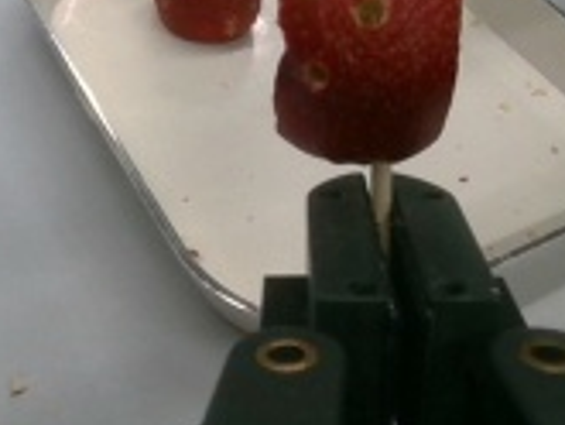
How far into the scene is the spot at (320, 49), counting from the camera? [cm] 8.3 cm
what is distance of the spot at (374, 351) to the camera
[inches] 3.1 in
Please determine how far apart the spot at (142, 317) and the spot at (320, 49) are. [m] 0.088 m
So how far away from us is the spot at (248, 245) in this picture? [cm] 16.8 cm
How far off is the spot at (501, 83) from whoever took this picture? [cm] 22.5 cm
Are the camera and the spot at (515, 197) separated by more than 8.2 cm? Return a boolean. true
